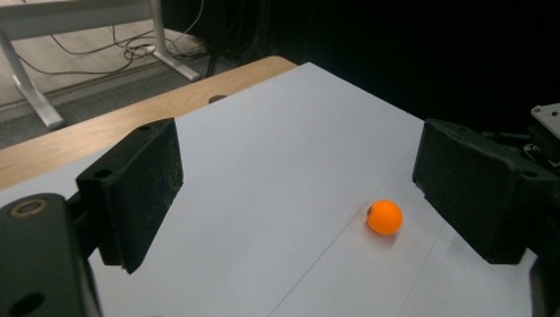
the orange ball, width
[cm] Round it.
Answer:
4 centimeters.
What's the depth to the orange ball?
[A] 32 centimeters
[B] 21 centimeters
[C] 51 centimeters
[D] 13 centimeters
Answer:
[A] 32 centimeters
